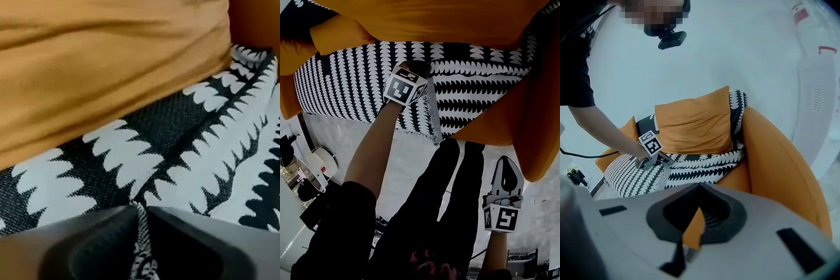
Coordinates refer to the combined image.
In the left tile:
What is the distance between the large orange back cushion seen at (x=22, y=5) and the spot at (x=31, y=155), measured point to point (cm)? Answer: 10.8 centimetres
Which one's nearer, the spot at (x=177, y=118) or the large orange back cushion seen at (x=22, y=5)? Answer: the large orange back cushion seen at (x=22, y=5)
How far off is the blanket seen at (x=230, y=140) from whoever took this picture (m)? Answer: 0.159 metres
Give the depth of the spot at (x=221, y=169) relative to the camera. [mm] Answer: 142 millimetres
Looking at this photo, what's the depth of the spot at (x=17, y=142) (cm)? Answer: 11.1 centimetres
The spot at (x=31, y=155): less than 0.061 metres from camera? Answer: nope
